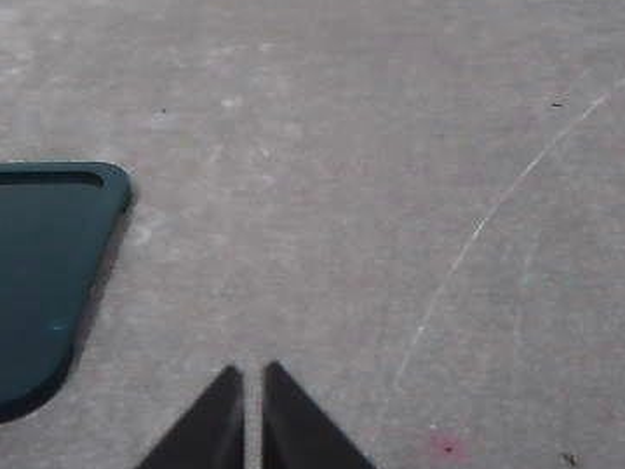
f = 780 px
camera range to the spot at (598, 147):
41.3 centimeters
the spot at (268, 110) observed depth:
44.9 centimeters
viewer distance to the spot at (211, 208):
36.8 centimeters
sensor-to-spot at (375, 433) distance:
26.2 centimeters
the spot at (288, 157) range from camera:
40.6 centimeters
